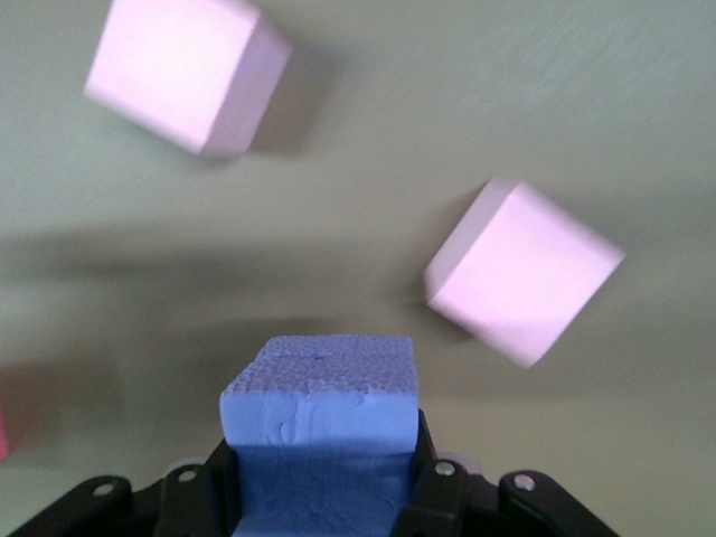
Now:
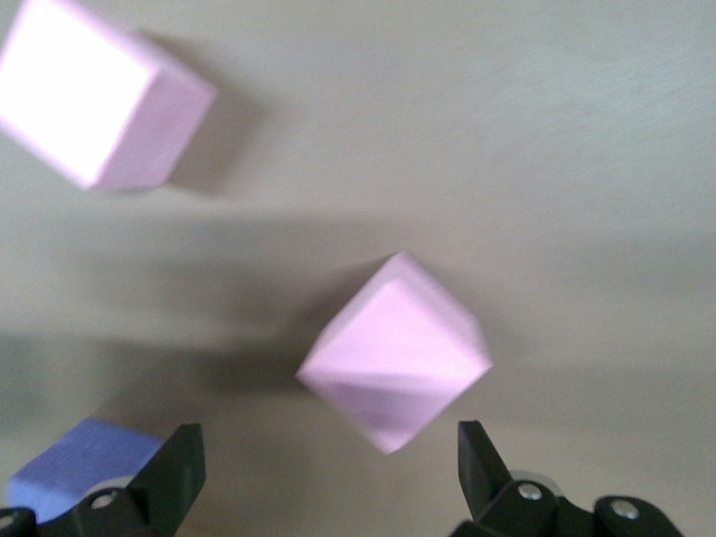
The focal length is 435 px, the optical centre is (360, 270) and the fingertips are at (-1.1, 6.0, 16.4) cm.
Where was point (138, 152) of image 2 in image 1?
[235, 111]
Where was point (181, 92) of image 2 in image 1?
[270, 45]
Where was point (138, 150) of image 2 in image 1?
[235, 109]
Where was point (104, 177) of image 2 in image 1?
[212, 137]
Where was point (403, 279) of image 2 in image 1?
[518, 191]
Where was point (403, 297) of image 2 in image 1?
[527, 204]
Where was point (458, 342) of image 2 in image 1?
[585, 241]
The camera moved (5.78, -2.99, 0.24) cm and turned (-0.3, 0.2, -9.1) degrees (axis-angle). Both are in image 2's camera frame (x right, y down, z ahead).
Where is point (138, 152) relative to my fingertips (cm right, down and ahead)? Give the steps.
In image 1: (235, 111)
Lens distortion: small
Without the rotation = (235, 111) rotated by (0.3, -0.2, 9.1) degrees = (260, 90)
Shift in x = 260 - 138 = 122 px
Pixels from centre = 260 - 360 = -100 px
Depth = (focal length · move right - pixels from centre · move ahead) / shift = (435 · 5.78 - (-100) · 0.24) / 122 = (2514.3 - (-24)) / 122 = 2538.3 / 122 = 20.8 cm
Right of the camera ≈ -10.8 cm
Down from the camera ≈ -5.7 cm
From the fingertips = (right, down, depth) - fingertips = (-10.8, -5.7, 20.8) - (-1.1, 6.0, 16.4) = (-9.7, -11.7, 4.4) cm
Is that point where the fingertips would close? no
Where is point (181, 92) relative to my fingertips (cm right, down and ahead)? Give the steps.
In image 1: (270, 45)
Lens distortion: small
Without the rotation = (270, 45) rotated by (0.3, -0.2, 9.1) degrees = (305, 30)
Shift in x = 305 - 181 = 124 px
Pixels from centre = 305 - 360 = -55 px
Depth = (focal length · move right - pixels from centre · move ahead) / shift = (435 · 5.78 - (-55) · 0.24) / 124 = (2514.3 - (-13.2)) / 124 = 2527.5 / 124 = 20.4 cm
Right of the camera ≈ -8.5 cm
Down from the camera ≈ -8.4 cm
From the fingertips = (right, down, depth) - fingertips = (-8.5, -8.4, 20.4) - (-1.1, 6.0, 16.4) = (-7.4, -14.4, 4.0) cm
Is that point where the fingertips would close? no
